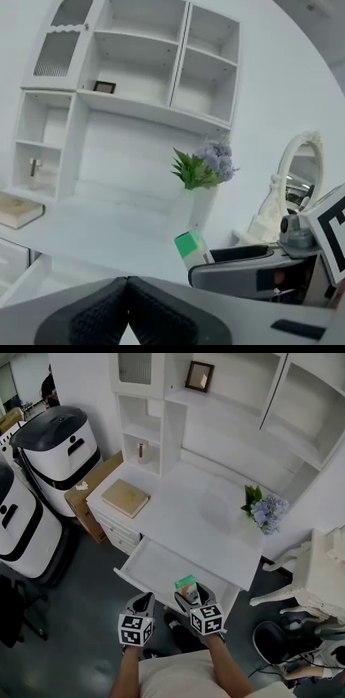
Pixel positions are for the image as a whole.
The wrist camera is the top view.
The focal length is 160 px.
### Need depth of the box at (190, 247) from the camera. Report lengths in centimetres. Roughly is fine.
16 centimetres

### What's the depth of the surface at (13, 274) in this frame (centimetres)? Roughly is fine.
25 centimetres

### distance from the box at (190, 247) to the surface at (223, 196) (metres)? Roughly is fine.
0.97 metres

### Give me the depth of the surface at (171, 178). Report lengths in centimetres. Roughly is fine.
97 centimetres

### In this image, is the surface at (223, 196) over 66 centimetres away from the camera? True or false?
true

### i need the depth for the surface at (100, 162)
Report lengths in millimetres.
871 millimetres

